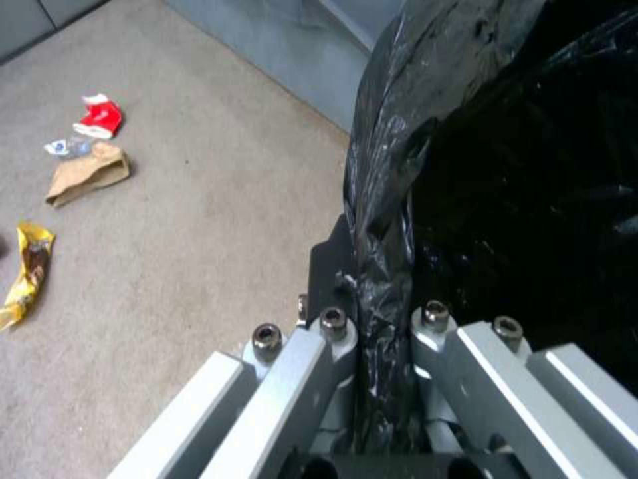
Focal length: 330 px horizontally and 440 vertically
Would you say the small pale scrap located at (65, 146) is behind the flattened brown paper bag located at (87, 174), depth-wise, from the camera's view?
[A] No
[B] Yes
B
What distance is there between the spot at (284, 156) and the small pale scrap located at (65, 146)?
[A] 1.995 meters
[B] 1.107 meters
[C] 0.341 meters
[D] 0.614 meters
D
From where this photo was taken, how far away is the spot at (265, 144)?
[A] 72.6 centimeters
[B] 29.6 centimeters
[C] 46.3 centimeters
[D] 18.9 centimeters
A
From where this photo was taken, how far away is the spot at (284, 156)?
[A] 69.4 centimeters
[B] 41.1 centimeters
A
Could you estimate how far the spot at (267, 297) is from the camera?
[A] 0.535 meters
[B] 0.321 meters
A
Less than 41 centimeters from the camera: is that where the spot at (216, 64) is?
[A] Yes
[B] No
B
